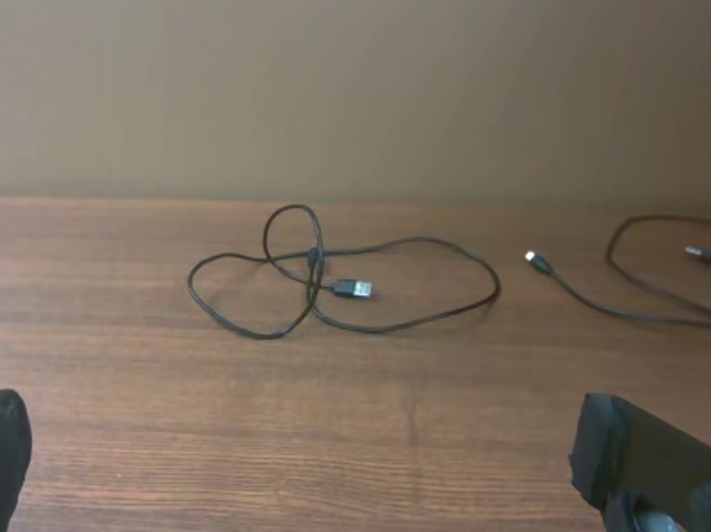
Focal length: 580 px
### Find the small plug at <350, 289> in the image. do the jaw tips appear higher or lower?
lower

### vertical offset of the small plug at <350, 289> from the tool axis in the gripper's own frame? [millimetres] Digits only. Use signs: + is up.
-181

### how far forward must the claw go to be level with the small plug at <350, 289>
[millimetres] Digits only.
329

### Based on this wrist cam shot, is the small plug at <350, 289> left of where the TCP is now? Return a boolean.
false

